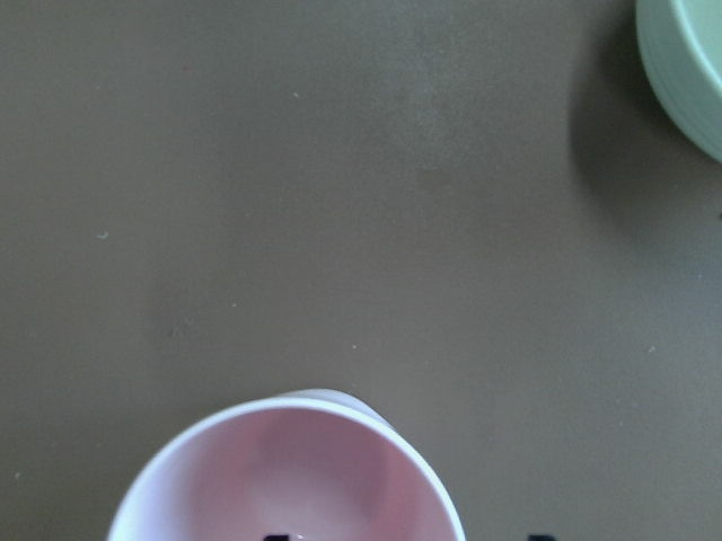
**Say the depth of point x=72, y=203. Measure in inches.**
The depth is 7.9 inches.

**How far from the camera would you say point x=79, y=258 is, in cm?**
I'd say 19.8 centimetres.

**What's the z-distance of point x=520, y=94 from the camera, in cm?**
20.3 centimetres or so.

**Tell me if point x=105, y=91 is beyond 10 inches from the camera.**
no

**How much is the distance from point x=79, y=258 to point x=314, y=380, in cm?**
I'd say 10.1 centimetres.

